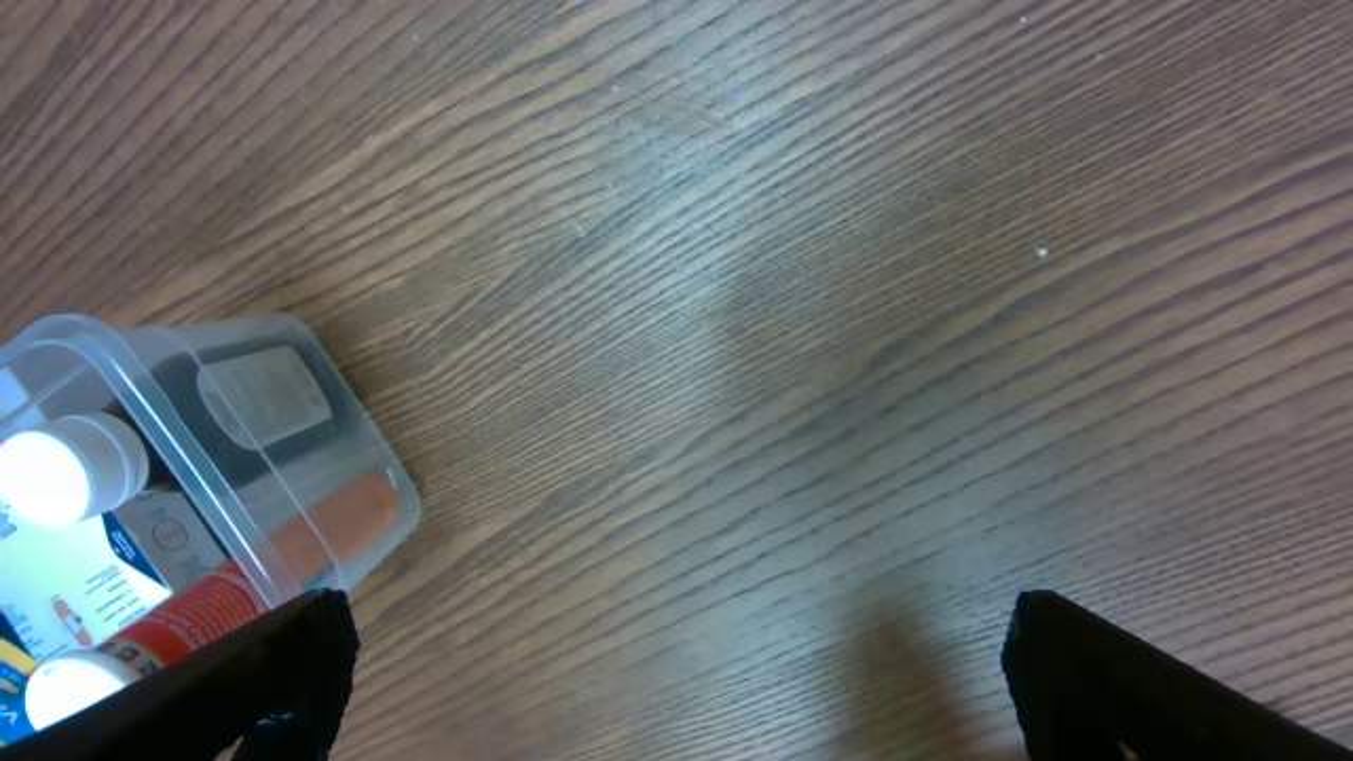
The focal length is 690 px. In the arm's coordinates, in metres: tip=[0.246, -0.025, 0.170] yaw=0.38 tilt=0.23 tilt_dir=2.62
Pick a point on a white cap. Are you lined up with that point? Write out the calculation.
White cap: at (77, 461)
Where the gripper would land: (740, 354)
Offset right in the picture: about -0.181 m
Offset up in the picture: about -0.013 m
Picture right, in the arm's axes = (cos(yaw), sin(yaw)) = (cos(0.38), sin(0.38)) = (0.929, 0.371)
Picture up, in the arm's axes = (-sin(yaw), cos(yaw)) = (-0.371, 0.929)
Move = offset right * picture right + offset up * picture up = -0.181 * (0.929, 0.371) + (-0.013) * (-0.371, 0.929) = (-0.163, -0.079) m
Goal = tip + move = (0.246, -0.025) + (-0.163, -0.079) = (0.083, -0.104) m
Length of the move = sqrt((-0.163)^2 + (-0.079)^2) = 0.181 m
Lined up (within 0.02 m)? 0.181 >= 0.02, so no
